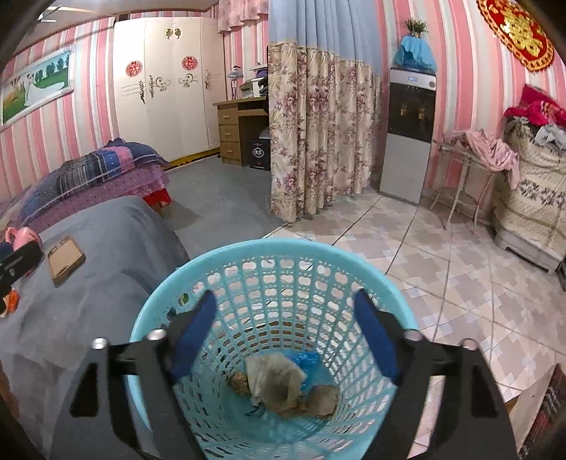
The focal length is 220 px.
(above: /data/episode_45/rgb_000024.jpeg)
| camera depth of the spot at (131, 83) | 158 centimetres |
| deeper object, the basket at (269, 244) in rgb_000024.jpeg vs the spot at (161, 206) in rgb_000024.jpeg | The spot at (161, 206) in rgb_000024.jpeg |
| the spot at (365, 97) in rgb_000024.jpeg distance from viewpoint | 110 centimetres |
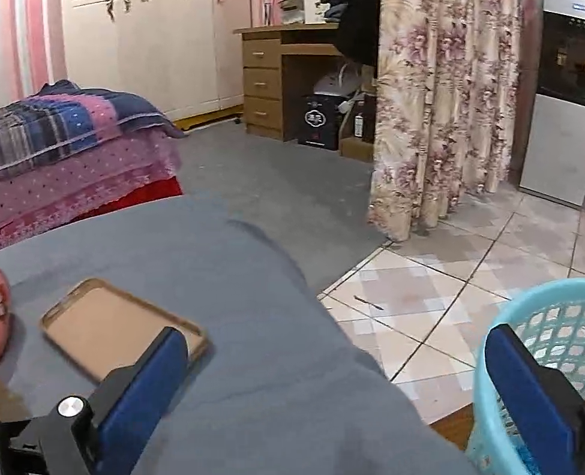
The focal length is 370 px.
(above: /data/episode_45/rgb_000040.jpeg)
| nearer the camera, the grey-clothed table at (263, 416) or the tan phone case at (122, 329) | The grey-clothed table |
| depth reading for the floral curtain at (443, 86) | 99 centimetres |
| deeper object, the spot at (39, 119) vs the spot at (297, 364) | The spot at (39, 119) |
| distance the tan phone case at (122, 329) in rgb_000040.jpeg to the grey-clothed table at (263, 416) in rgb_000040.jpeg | 13 centimetres |
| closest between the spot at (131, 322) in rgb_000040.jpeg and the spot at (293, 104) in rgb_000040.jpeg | The spot at (131, 322) in rgb_000040.jpeg |
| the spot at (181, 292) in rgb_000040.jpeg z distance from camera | 29 centimetres |
